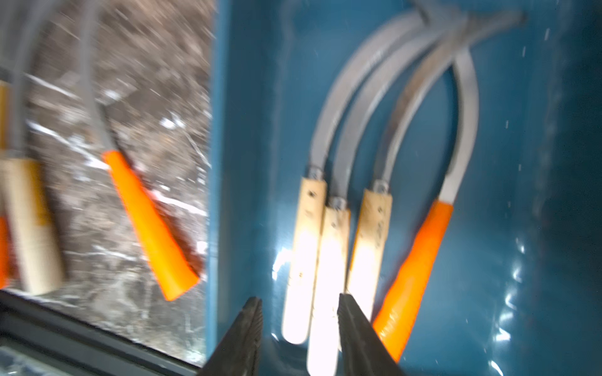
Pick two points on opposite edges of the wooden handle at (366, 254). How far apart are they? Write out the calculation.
Physical size ≈ 2.2 cm
Edges: (353, 252), (382, 257)
Size in the image = √((382 − 353)² + (257 − 252)²) = 29 px
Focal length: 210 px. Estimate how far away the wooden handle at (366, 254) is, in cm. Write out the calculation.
Depth = focal length × physical size / size in the image = 210 × 2.2 / 29 = 15.9 cm
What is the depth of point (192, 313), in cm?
21.8
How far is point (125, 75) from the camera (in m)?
0.205
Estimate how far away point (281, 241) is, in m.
0.192
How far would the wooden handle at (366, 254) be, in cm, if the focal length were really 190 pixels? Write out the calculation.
Depth = focal length × physical size / size in the image = 190 × 2.2 / 29 = 14.4 cm
